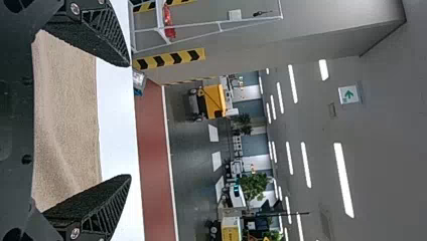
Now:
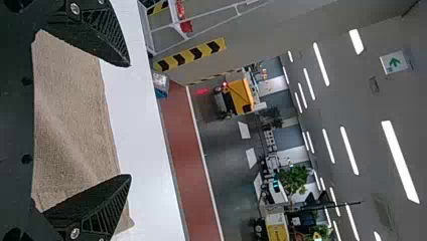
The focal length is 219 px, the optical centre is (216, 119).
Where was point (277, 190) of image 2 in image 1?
[237, 194]
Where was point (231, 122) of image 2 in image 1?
[201, 124]
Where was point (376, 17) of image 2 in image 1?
[339, 54]
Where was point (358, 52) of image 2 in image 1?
[323, 79]
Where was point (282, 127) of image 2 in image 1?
[250, 134]
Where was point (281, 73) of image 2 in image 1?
[256, 83]
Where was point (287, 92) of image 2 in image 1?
[260, 102]
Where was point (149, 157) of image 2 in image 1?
[124, 169]
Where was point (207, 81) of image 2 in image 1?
[184, 84]
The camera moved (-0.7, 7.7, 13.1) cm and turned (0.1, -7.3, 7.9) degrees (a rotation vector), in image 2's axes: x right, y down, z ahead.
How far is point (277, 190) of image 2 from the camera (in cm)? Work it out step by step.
Match in image 1: (237, 194)
Lens distortion: small
Corrected for the turn = (237, 194) rotated by (-0.1, 7.3, -7.9) degrees = (276, 191)
Disparity in x = 276 - 277 = -1 px, too small to triangulate
Estimated depth: about 695.0 cm
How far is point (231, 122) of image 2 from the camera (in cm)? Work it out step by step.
Match in image 1: (201, 124)
Lens distortion: small
Corrected for the turn = (201, 124) rotated by (-0.1, 7.3, -7.9) degrees = (230, 124)
Disparity in y = 124 - 122 = 2 px, too small to triangulate
Estimated depth: about 580.9 cm
